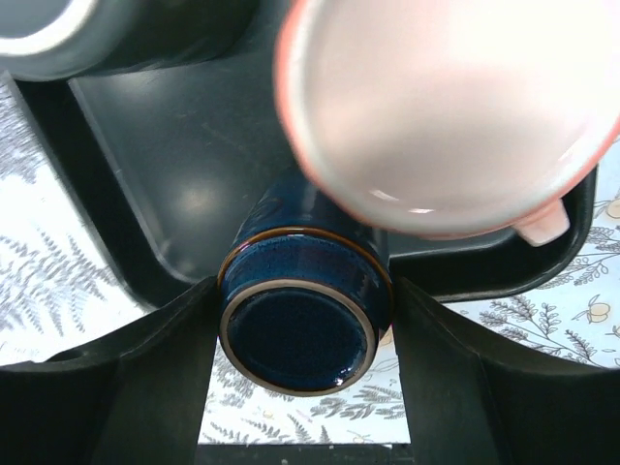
**Question:** I'd like the distance from the camera to pixel [299, 291]. I need it in millimetres.
**Answer:** Roughly 112mm.

**Question:** Estimate the distance between the camera and pixel [465, 449]. I need it in millimetres.
**Answer:** Roughly 76mm.

**Question:** How far apart, point to point, are pixel [528, 109] and pixel [299, 291], in millimetres?
**Answer:** Roughly 73mm.

